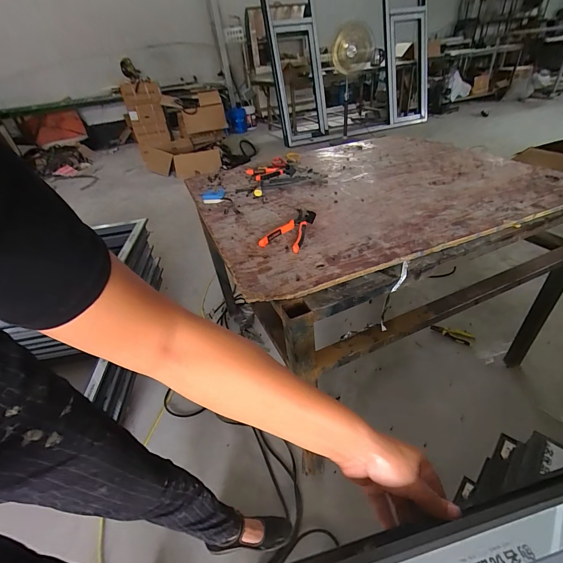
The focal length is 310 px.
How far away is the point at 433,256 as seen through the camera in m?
0.655

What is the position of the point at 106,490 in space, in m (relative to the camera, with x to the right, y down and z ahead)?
(-0.295, 0.355, 0.504)

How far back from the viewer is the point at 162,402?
4.254ft

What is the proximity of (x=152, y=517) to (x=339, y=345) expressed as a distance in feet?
1.772

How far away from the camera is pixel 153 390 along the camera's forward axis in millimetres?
1342

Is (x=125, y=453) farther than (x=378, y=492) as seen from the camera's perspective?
Yes

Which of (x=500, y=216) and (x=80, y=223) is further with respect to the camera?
(x=500, y=216)

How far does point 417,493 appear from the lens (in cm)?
28.2

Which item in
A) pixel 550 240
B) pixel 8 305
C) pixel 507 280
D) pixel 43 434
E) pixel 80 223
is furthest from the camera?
pixel 550 240

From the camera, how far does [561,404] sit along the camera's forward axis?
100.1 cm

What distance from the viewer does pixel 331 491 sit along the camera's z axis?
3.068 ft

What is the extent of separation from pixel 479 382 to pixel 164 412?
4.211 feet

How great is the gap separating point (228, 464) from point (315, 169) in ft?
3.695

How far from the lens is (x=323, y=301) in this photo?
579 mm

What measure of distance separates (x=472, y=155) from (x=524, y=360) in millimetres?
847

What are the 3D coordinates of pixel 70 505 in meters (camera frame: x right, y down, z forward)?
(-0.345, 0.368, 0.488)

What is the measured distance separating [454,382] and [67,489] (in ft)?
4.191

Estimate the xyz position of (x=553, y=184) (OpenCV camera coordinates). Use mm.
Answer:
(748, -264, 833)

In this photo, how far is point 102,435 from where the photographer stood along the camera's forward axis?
502mm

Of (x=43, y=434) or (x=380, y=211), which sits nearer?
(x=43, y=434)

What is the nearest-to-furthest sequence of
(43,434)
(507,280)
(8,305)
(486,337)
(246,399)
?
(8,305) → (246,399) → (43,434) → (507,280) → (486,337)

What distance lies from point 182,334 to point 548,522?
0.351 metres

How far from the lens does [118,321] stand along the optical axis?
0.245 m
